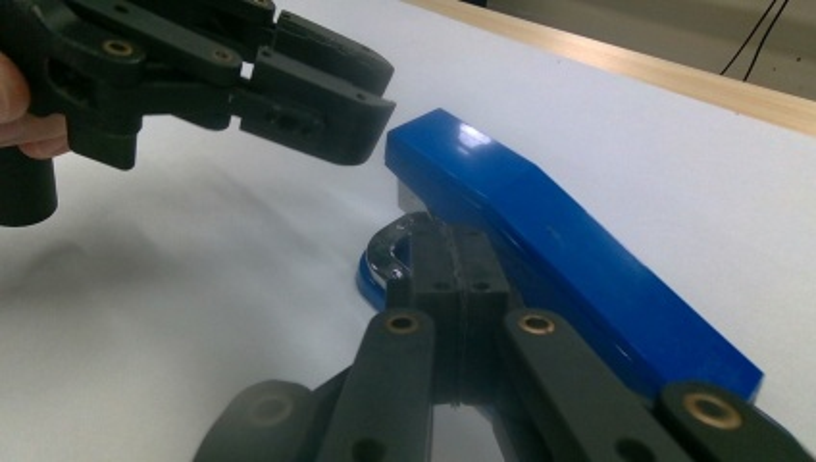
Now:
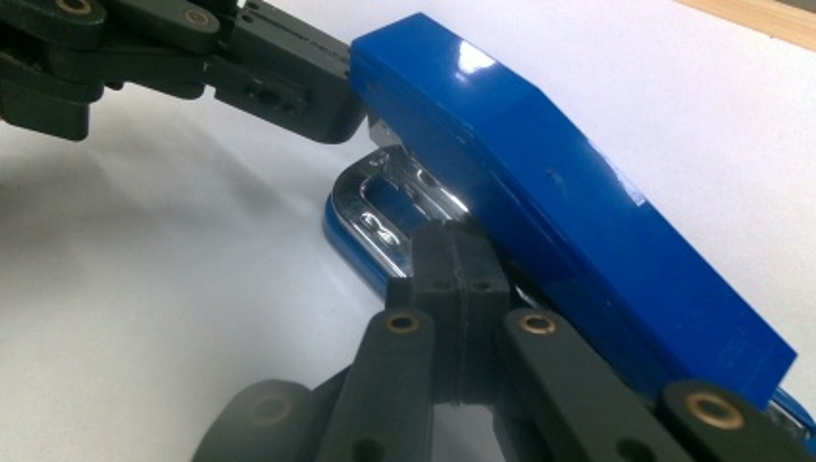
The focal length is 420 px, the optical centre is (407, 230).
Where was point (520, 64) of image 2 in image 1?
[521, 140]
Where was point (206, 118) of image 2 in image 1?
[252, 191]
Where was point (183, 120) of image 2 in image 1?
[232, 193]
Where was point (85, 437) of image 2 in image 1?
out of view
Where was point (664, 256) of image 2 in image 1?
[645, 295]
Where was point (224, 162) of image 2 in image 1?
[268, 228]
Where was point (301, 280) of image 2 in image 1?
[339, 328]
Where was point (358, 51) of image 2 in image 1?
[393, 139]
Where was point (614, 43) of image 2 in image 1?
[602, 121]
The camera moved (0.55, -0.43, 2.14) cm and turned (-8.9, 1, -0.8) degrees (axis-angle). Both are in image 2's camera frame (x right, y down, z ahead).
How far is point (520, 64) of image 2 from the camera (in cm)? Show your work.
In image 1: (521, 140)
Lens distortion: small
Without the rotation = (521, 140) rotated by (8.9, -1, 0.8) degrees = (520, 71)
Shift in y = 71 - 64 = 7 px, too small to triangulate
Depth ≈ 19.2 cm
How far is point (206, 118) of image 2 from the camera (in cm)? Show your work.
In image 1: (252, 191)
Lens distortion: small
Without the rotation = (252, 191) rotated by (8.9, -1, 0.8) degrees = (240, 121)
Shift in x = 240 - 206 = 34 px
Pixels from centre = 240 - 407 = -167 px
Depth = (focal length * move right - pixels from centre * move ahead) / shift = (420 * 0.55 - (-167) * 2.14) / 34 = (231 - (-357.38)) / 34 = 588.38 / 34 = 17.3 cm
